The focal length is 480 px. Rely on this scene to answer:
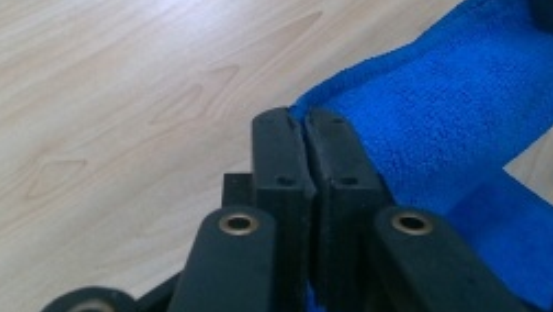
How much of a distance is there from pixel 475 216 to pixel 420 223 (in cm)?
16.9

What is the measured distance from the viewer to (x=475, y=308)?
5.6 centimetres

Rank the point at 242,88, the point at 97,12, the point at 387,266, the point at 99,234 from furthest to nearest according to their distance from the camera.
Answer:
the point at 97,12, the point at 242,88, the point at 99,234, the point at 387,266

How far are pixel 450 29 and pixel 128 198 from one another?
0.509ft

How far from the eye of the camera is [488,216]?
0.227 meters

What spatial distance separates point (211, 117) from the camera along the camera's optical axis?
250 mm

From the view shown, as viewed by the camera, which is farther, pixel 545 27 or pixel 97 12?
pixel 97 12

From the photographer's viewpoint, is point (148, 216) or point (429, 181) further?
point (148, 216)

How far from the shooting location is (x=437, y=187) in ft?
0.406

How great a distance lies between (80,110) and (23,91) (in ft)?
0.121

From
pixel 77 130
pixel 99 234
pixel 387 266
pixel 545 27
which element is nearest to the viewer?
pixel 387 266

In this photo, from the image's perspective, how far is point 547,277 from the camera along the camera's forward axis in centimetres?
21.3

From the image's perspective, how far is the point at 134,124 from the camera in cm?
24.5

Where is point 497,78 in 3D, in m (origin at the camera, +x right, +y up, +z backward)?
(0.061, 0.022, -0.134)

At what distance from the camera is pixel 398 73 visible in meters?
0.134

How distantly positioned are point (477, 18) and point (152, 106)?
0.542 ft

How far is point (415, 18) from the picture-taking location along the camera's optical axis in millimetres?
305

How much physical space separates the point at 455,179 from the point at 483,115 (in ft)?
0.061

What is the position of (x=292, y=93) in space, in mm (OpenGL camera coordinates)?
(9, 35, -264)

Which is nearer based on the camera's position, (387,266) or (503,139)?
(387,266)

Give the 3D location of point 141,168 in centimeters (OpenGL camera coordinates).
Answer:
(-6.6, -0.6, -23.1)

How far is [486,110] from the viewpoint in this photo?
128 millimetres

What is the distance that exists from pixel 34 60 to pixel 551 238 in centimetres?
28.3
